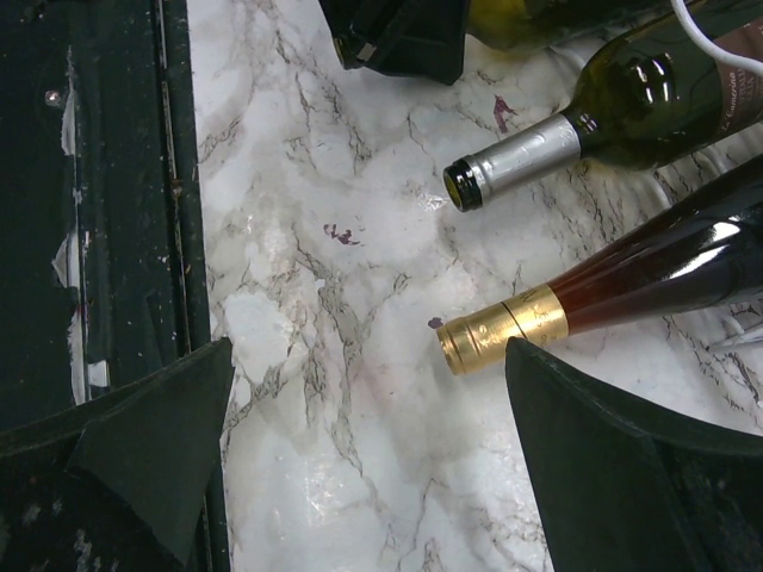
<question>Suppose the gripper grabbed at its current spot and missed the gold-capped bottle at column 695, row 259; from the camera's view, was the miss to the left or right of the gold-capped bottle at column 695, row 259?</question>
<answer>Left</answer>
<question>For someone behind the camera facing the same way, is the gold-capped bottle at column 695, row 259 on their right-hand side?</question>
<answer>Yes</answer>
<question>To keep a napkin apart from the green bottle at column 656, row 100, which side of the photo, right or left, should it be placed on?</question>
<answer>Left</answer>
